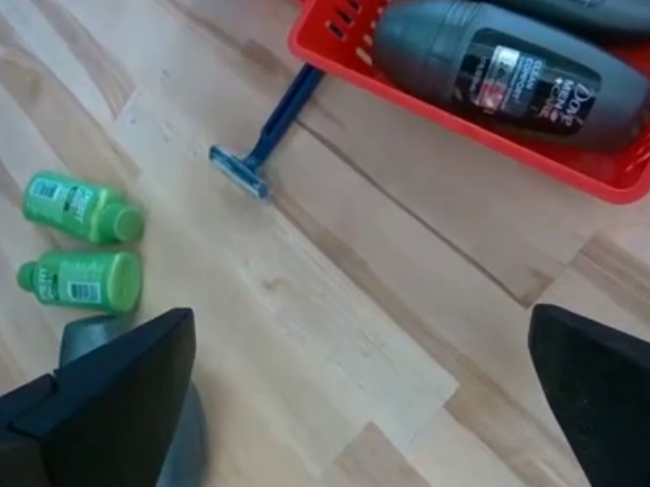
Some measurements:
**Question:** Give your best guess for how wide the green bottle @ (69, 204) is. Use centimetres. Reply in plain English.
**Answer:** Something like 3.6 centimetres.

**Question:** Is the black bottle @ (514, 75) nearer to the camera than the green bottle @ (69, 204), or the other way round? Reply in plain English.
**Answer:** The black bottle sits closer.

